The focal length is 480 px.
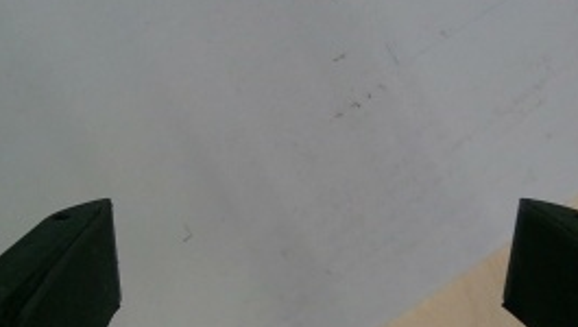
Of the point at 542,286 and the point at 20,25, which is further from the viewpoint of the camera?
the point at 20,25

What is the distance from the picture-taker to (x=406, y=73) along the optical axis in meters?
0.269

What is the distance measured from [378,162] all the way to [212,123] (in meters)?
0.093

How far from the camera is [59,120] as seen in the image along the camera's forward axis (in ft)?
0.788

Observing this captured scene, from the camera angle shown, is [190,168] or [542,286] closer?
[542,286]

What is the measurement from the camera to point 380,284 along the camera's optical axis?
0.264m

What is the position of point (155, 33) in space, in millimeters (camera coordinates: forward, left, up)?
(249, 70, 67)

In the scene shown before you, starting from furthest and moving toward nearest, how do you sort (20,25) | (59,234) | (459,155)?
(459,155)
(20,25)
(59,234)

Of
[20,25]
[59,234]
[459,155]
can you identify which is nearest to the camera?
[59,234]

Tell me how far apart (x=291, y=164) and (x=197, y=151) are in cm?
5.1

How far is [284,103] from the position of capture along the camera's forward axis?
0.258m

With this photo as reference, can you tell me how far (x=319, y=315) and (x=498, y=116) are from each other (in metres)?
0.151

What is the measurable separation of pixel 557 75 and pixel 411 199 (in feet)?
0.370

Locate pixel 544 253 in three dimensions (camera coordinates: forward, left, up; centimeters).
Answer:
(8.7, -4.6, -1.7)

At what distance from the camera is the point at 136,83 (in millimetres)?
247

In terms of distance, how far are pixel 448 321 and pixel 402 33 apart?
0.559ft

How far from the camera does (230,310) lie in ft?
0.823

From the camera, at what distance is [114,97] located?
0.245 m

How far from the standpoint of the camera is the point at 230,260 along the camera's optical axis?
0.825 ft

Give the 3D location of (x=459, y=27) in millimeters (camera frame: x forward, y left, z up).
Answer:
(275, -95, 76)

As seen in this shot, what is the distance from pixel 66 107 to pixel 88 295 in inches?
7.33

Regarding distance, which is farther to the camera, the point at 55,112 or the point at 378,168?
the point at 378,168

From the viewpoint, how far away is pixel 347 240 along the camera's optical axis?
10.30 inches
